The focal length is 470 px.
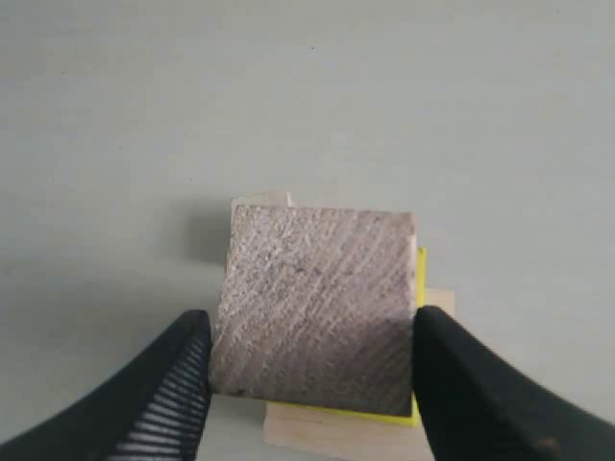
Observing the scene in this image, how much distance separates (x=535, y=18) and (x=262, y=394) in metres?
0.40

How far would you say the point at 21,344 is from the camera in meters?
0.37

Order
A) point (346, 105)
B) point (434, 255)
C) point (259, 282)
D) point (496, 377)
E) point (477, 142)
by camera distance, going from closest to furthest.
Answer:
point (496, 377) < point (259, 282) < point (434, 255) < point (477, 142) < point (346, 105)

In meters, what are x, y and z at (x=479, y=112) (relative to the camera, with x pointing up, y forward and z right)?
(0.076, 0.359, 0.130)

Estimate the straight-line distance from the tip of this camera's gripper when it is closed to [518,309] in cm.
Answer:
21.9

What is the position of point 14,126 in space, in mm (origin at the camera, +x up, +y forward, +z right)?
(86, 475, -289)

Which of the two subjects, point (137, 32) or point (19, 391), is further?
point (137, 32)

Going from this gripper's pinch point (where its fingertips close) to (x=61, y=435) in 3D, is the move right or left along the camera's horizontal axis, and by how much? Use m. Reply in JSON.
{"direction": "left", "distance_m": 0.036}

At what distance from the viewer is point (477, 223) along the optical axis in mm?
324

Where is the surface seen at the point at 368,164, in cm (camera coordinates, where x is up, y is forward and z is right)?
(3.7, 36.4, 4.8)

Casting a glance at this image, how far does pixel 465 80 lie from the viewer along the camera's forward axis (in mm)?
374

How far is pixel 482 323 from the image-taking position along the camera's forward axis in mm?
297

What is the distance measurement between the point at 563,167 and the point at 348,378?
30.2cm

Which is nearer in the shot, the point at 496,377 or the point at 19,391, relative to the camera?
the point at 496,377

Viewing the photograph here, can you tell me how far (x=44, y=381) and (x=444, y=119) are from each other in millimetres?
358

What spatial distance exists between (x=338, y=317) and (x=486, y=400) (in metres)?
0.04

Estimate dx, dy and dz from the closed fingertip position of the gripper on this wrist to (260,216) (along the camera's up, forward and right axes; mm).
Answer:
(33, 2, -13)

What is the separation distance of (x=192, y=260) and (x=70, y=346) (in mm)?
110

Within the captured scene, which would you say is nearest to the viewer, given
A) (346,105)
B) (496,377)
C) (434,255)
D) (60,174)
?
(496,377)

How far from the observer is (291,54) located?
42.9cm

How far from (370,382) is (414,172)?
0.935 ft

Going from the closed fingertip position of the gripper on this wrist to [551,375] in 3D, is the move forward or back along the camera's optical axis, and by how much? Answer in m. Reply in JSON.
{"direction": "forward", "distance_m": 0.157}

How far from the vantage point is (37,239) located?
16.13 inches

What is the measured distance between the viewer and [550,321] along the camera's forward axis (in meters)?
0.29

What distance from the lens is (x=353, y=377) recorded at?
8.3 cm

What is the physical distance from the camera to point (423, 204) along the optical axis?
0.34 meters

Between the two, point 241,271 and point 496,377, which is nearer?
point 496,377
